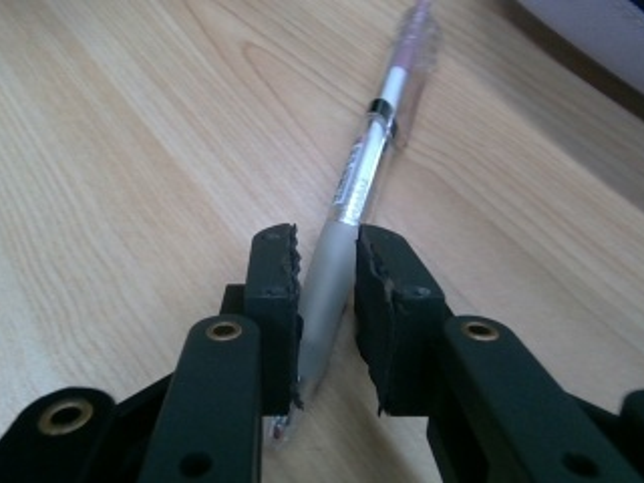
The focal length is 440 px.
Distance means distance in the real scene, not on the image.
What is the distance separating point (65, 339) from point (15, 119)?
8.3 cm

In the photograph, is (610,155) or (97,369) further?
(610,155)

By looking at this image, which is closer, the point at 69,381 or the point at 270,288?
the point at 270,288

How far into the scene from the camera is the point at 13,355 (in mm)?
105

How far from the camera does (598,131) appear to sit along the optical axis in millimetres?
138

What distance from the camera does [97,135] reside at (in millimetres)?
137

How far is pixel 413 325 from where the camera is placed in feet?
0.237

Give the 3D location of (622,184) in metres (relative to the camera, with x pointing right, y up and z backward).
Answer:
(0.085, 0.016, -0.130)

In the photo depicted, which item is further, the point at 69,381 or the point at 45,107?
the point at 45,107

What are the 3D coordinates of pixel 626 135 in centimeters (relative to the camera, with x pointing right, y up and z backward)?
(9.2, 3.2, -13.8)

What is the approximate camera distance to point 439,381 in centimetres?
7.1

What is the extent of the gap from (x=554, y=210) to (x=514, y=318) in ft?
0.117

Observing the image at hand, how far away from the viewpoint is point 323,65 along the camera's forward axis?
0.495ft

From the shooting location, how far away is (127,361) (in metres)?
0.105

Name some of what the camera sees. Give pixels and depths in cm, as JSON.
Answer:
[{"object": "pen", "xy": [345, 214], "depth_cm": 10.0}]

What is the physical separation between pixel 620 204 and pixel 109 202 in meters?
0.146

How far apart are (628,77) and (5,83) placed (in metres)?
0.201

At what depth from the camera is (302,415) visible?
0.100 meters
